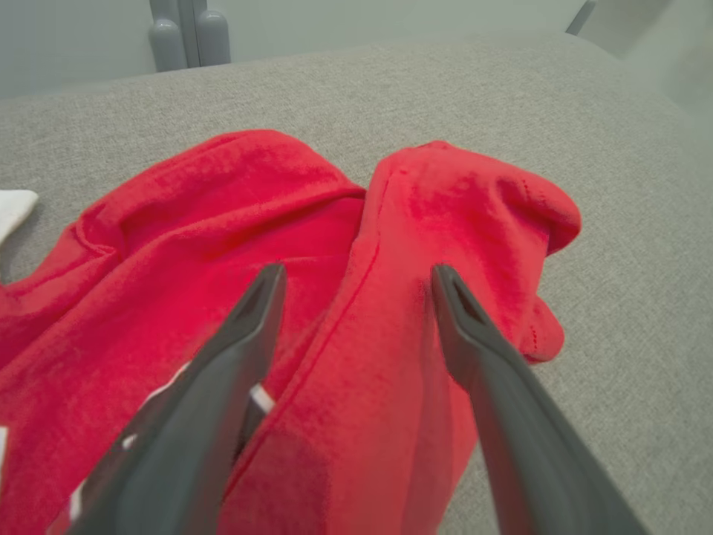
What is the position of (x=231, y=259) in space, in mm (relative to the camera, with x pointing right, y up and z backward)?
(-48, 3, -138)

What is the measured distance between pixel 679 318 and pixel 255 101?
0.914ft

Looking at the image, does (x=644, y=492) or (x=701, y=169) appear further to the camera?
(x=701, y=169)

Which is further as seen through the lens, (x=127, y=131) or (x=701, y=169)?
(x=701, y=169)

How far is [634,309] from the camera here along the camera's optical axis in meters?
0.198

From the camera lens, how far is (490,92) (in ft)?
0.919

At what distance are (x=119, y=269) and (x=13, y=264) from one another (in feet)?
0.189

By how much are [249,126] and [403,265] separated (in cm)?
13.9

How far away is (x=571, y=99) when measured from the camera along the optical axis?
0.999ft

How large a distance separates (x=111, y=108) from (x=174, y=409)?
204mm

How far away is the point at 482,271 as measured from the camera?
138 mm

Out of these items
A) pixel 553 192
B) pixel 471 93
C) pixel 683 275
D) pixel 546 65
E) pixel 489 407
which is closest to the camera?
pixel 489 407

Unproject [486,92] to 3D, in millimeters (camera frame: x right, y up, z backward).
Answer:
(101, 136, -279)

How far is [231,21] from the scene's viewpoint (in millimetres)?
497

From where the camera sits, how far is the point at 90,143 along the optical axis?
0.175m

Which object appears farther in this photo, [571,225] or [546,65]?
[546,65]

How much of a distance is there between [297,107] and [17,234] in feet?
0.515

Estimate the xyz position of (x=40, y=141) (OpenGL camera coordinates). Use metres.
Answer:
(-0.159, 0.063, -0.172)

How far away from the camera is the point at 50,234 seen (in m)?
0.143

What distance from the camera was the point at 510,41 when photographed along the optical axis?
347 mm

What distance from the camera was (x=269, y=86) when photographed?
0.233m

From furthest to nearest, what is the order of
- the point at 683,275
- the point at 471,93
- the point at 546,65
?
the point at 546,65 → the point at 471,93 → the point at 683,275
